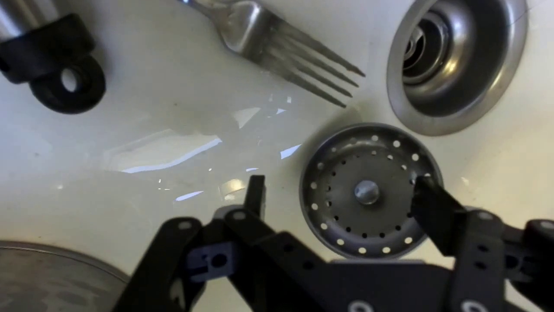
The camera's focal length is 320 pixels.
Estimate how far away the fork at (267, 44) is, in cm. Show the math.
Actual span ≈ 2.6 cm
Opposite edges: (256, 63), (283, 20)
Span in the image = √((283 − 256)² + (63 − 20)²) = 51 px
Depth = focal length × actual span ÷ span in the image = 320 × 2.6 ÷ 51 = 16.3 cm
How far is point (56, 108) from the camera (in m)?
0.127
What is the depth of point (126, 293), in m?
0.082
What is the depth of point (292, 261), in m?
0.087
